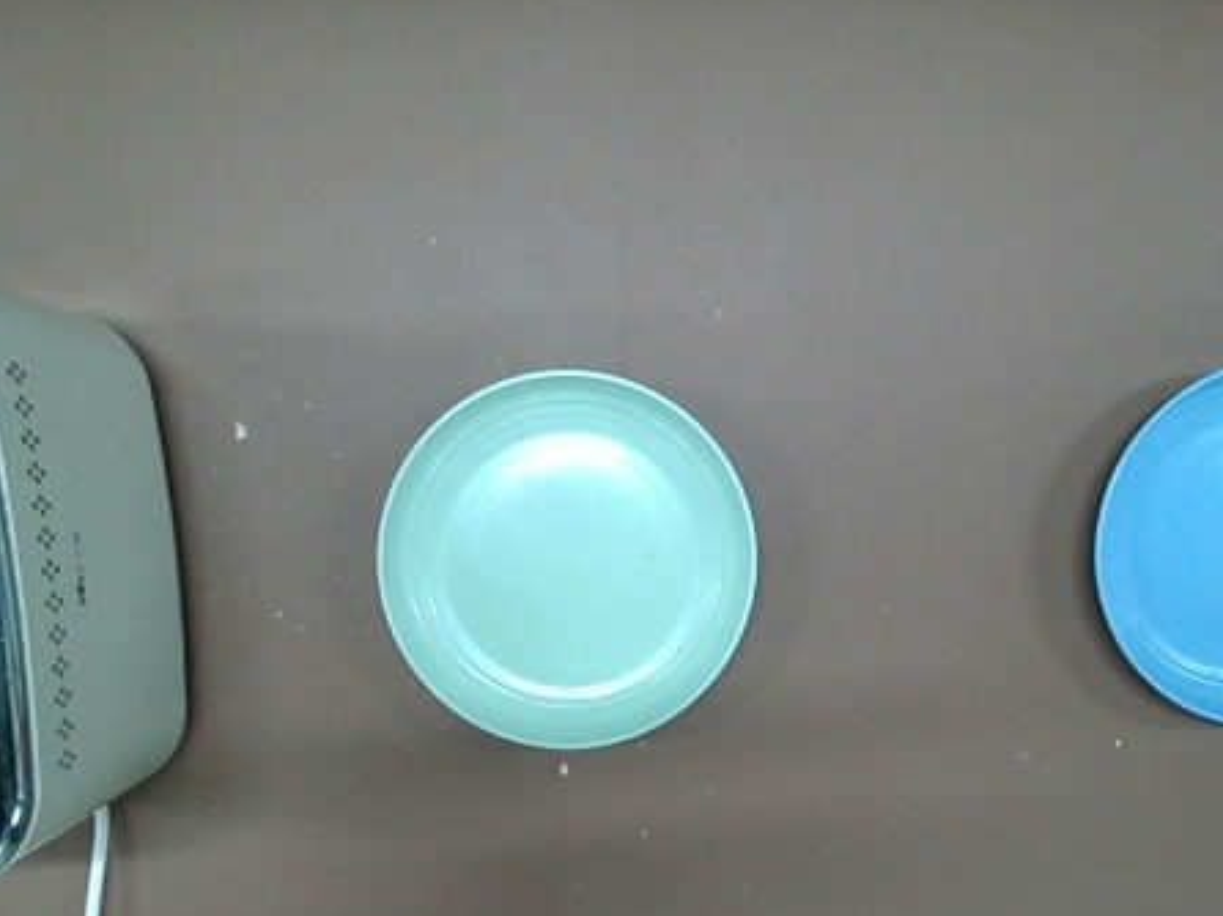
Question: Does a 6 in opening suffice to grasp the pale green plate across its width? (Y/N)
Answer: N

Question: how far is it the toaster located at [12, 407] to the pale green plate located at [566, 527]
Answer: About 10.4 in

